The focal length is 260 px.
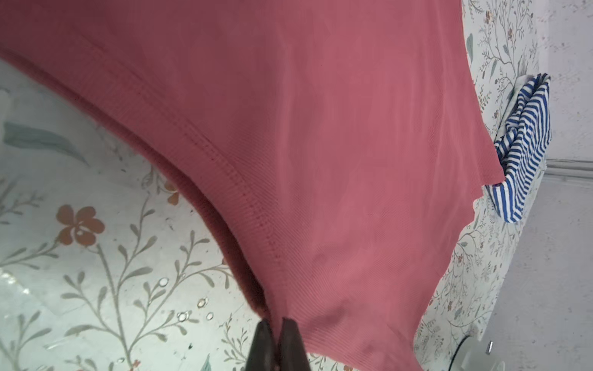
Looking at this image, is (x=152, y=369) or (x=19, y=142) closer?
(x=19, y=142)

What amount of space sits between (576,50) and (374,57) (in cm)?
56.2

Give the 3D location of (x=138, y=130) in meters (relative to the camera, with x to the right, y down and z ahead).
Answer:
(-0.071, -0.023, 0.111)

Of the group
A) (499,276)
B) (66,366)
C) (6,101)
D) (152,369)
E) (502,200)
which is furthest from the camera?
(499,276)

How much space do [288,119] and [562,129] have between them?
2.631 feet

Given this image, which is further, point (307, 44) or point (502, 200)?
point (502, 200)

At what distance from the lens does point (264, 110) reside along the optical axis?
14.4cm

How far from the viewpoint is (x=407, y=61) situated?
0.738ft

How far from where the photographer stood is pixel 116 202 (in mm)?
118

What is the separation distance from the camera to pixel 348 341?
0.236 metres

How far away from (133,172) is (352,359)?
242 mm

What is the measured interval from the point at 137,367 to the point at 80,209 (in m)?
0.088

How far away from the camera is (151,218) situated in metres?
0.129

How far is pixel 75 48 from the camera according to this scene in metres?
0.097

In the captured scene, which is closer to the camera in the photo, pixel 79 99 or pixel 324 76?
pixel 79 99

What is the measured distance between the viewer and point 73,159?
0.106m

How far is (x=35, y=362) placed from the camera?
0.108 metres

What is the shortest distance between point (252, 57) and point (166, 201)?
86 mm

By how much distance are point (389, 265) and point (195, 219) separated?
206 mm

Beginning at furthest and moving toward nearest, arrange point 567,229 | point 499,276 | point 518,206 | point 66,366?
point 567,229
point 499,276
point 518,206
point 66,366

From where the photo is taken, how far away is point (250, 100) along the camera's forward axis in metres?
0.141

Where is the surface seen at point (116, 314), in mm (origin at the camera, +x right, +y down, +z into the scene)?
(-92, 62, 125)

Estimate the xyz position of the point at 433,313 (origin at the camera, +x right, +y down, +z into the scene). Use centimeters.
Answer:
(19.7, 17.4, 38.1)
